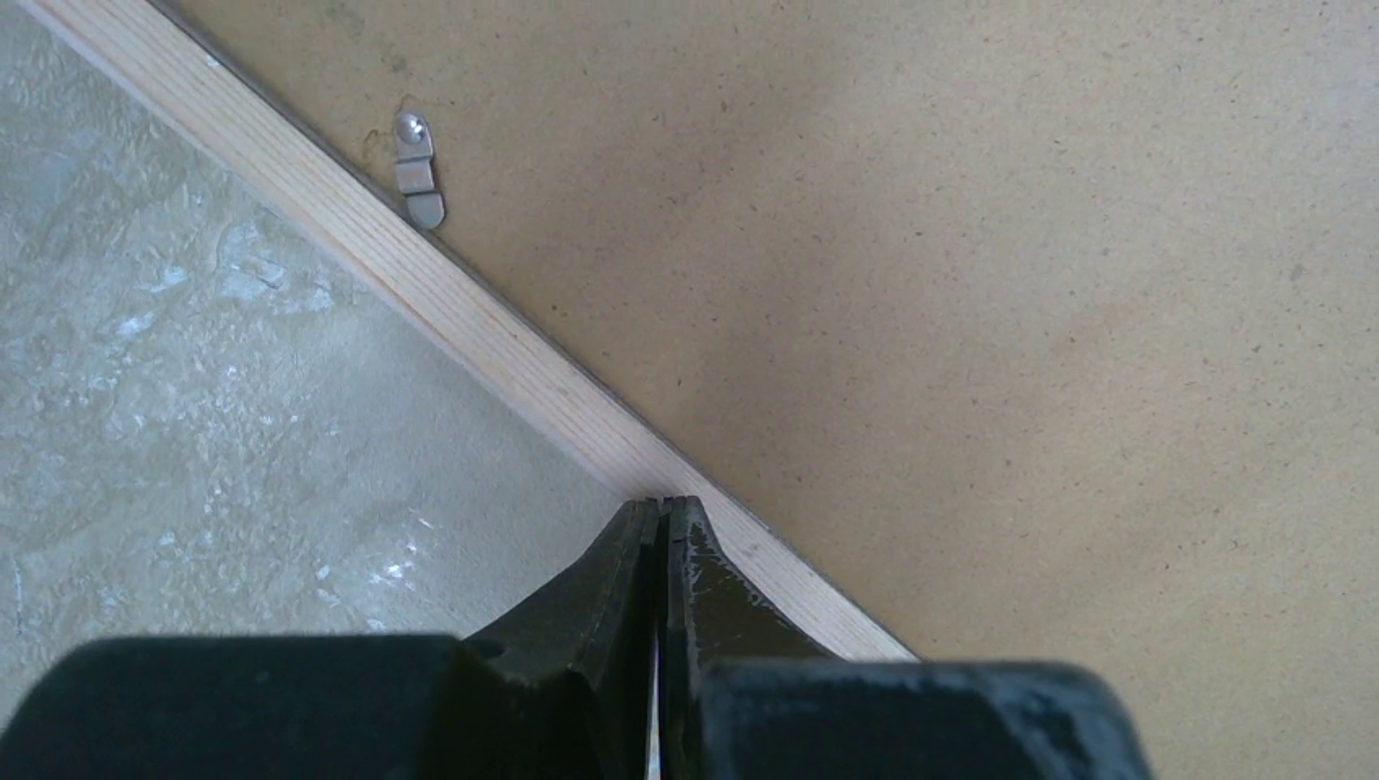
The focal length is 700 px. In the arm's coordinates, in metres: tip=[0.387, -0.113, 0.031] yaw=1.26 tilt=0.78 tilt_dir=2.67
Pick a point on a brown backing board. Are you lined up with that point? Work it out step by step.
Brown backing board: at (945, 247)
Where the gripper would land if lowered straight down: (655, 499)
Gap right in the image: about 0.069 m
Gap up in the image: about 0.060 m
Image right, in the arm's axes = (cos(yaw), sin(yaw)) = (cos(1.26), sin(1.26)) = (0.306, 0.952)
Image up, in the arm's axes = (-sin(yaw), cos(yaw)) = (-0.952, 0.306)
Move = gap right * image right + gap up * image up = 0.069 * (0.306, 0.952) + 0.060 * (-0.952, 0.306) = (-0.036, 0.084) m
Goal = tip + move = (0.387, -0.113) + (-0.036, 0.084) = (0.351, -0.029) m
Length of the move = sqrt((-0.036)^2 + 0.084^2) = 0.091 m
Lined up (within 0.02 m)? 0.091 >= 0.02, so no
